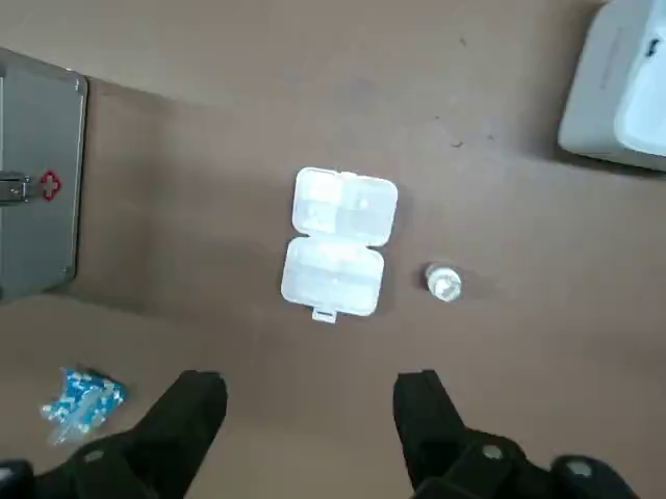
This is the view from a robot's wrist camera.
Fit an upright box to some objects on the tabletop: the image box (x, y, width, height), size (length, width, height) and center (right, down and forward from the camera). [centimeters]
small glass vial: [426, 264, 36, 39], [3.4, 3.2, 4.9], [12.0, 3.3, 43.9] cm
white plastic container: [281, 167, 117, 156], [16.1, 11.0, 2.8], [0.5, -0.4, 45.5] cm

